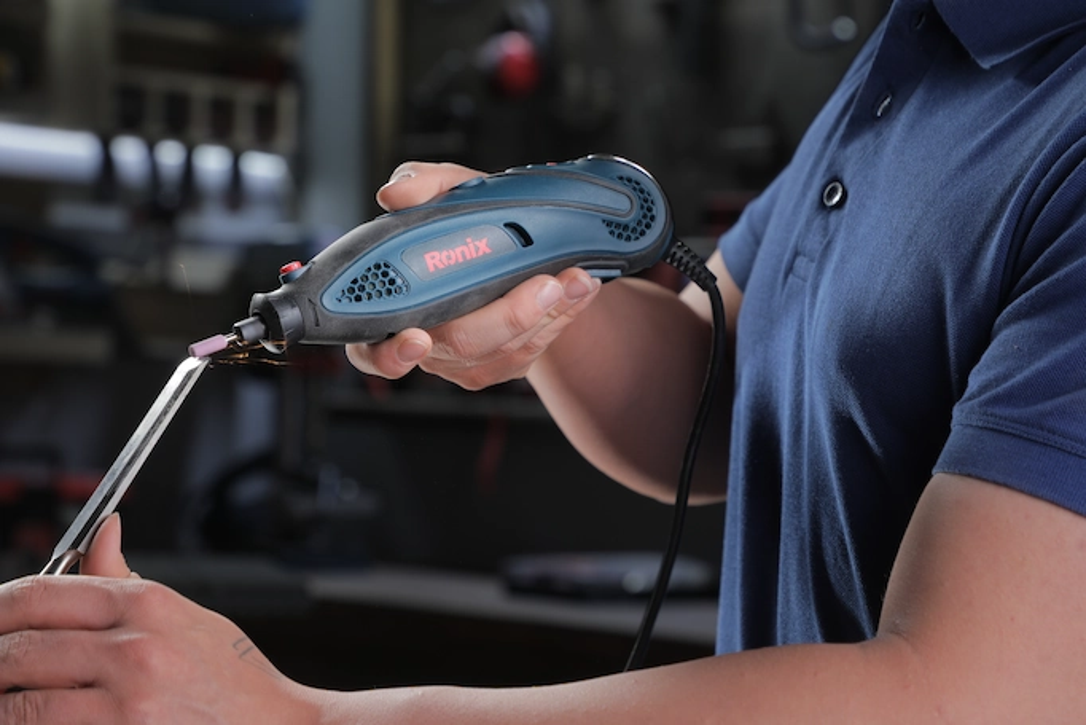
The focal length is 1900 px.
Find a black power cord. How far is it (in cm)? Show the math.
Pixel: (698, 429)
Opposite edges: (637, 668), (704, 263)
Size in pixels = √((704 - 637)² + (668 - 263)²) = 411 px
True size ≈ 22.2 cm
Distance = focal length · true size / size in pixels = 1900 · 22.2 / 411 = 102.6 cm
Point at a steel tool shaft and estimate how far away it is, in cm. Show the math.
Pixel: (125, 467)
Opposite edges: (53, 572), (199, 357)
Size in pixels = √((199 - 53)² + (572 - 357)²) = 260 px
True size ≈ 10.8 cm
Distance = focal length · true size / size in pixels = 1900 · 10.8 / 260 = 78.9 cm
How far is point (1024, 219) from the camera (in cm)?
81.4
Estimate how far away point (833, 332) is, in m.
0.90
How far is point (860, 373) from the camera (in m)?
0.88
